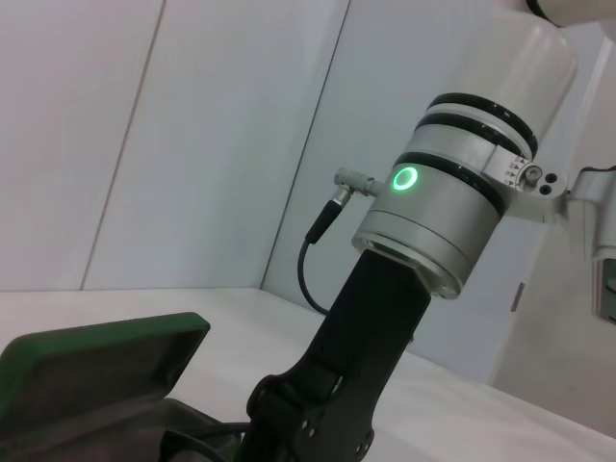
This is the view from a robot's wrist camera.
Input: Say the depth of the case at (97, 361). Answer in a sentence.
Output: From the viewpoint of this photo, the case at (97, 361) is 30.1 cm away.
Input: Nearer to camera: the surface at (216, 114), or the surface at (577, 295)? Answer in a sentence.
Output: Looking at the surface at (216, 114) and the surface at (577, 295), what sits nearer the lens is the surface at (216, 114).
Input: Let me know the depth of the surface at (280, 62). Answer in a sentence.
Output: Along the camera's viewing axis, the surface at (280, 62) is 83.8 cm out.
Input: Using depth, how far is the case at (97, 361) from the surface at (216, 114)? Answer in a sentence.
Output: The segment joining the case at (97, 361) and the surface at (216, 114) has a length of 49.9 cm.
Input: How far is the surface at (577, 295) away from the surface at (583, 84)? Answer in a sentence.
Output: The Euclidean distance from the surface at (577, 295) to the surface at (583, 84) measures 102.0 cm.
Input: How far does the surface at (259, 285) lie from the point of view of this shot? Answer in a sentence.
Output: The camera is separated from the surface at (259, 285) by 97.7 cm.
